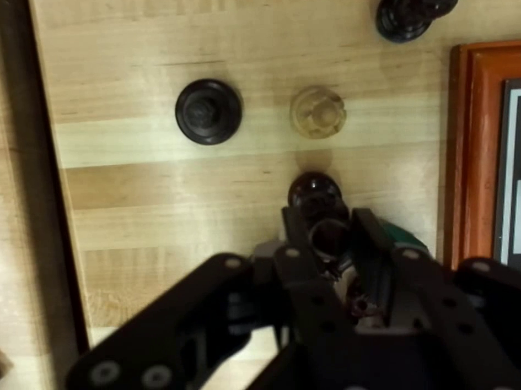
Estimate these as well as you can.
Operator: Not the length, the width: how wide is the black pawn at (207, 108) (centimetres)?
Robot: ~3.5 centimetres.
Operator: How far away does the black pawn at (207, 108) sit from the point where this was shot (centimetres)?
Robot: ~21.4 centimetres.
